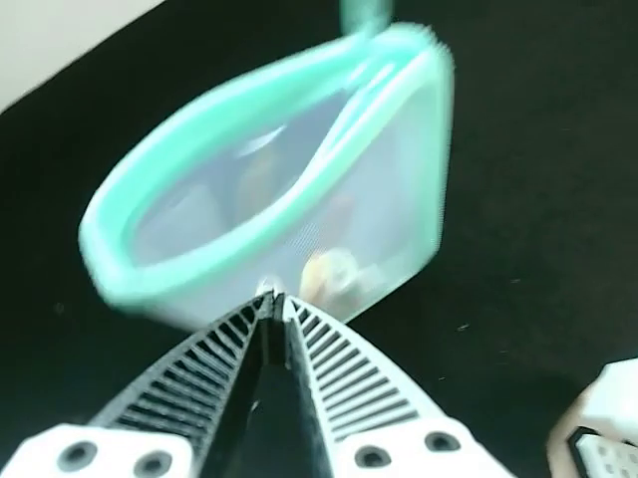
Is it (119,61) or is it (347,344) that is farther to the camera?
(119,61)

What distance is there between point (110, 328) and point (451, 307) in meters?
0.236

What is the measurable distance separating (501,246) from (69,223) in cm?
31.9

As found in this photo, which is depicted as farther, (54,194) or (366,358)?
(54,194)

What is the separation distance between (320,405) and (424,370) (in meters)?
0.230

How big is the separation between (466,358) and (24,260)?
1.055 feet

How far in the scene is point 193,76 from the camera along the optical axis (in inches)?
14.83

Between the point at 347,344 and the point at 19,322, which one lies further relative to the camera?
the point at 19,322

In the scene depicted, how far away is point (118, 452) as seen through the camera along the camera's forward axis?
2.80 inches

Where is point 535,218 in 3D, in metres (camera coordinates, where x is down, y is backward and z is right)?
(-0.010, -0.328, 0.164)

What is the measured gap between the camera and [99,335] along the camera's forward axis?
315 millimetres

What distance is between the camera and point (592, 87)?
0.359 m

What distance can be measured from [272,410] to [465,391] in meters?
0.125

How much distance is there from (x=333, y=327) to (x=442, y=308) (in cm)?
21.5

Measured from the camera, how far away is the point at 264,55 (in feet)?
1.242

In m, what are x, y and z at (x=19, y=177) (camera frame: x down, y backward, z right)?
(-0.043, -0.355, -0.225)

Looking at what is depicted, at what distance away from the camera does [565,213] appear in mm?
328

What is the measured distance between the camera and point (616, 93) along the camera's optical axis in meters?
0.357

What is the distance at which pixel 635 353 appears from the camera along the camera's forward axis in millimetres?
299

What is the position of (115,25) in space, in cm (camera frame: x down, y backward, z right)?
(-17.8, -39.0, -16.5)

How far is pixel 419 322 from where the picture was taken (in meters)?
0.309
